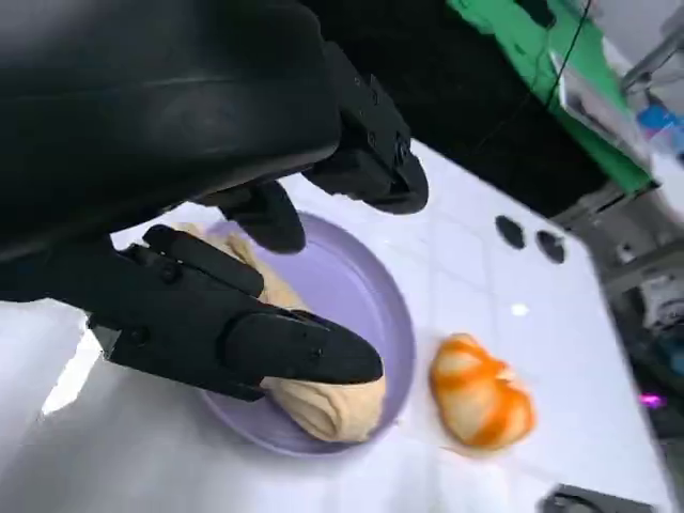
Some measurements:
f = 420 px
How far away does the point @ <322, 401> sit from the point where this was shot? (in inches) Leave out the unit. 10.1
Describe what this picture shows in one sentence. A black gripper reaches over a round purple plate with a beige, folded, soft-looking item on it, while a rounded orange and white object sits nearby on a white surface.
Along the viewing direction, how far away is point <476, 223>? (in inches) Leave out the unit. 22.5
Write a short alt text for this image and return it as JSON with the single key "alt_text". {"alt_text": "Black robotic gripper over a purple plate holding a beige folded item, with an orange and white object beside it on a white table"}
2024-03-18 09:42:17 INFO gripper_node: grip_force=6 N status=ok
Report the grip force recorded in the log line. 6 N
